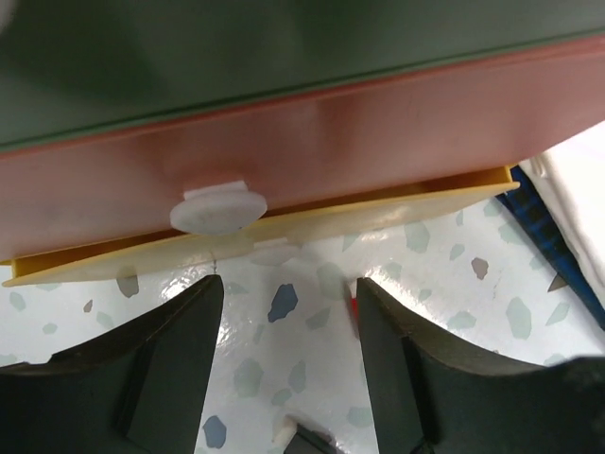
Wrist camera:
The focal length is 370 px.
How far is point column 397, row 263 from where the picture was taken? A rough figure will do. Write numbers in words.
nineteen centimetres
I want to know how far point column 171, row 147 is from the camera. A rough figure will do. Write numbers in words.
six centimetres
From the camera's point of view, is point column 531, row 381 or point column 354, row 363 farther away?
point column 354, row 363
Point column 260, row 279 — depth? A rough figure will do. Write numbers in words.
nineteen centimetres
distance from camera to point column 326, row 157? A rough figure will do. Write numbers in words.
eight centimetres
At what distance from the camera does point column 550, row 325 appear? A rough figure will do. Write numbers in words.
nineteen centimetres
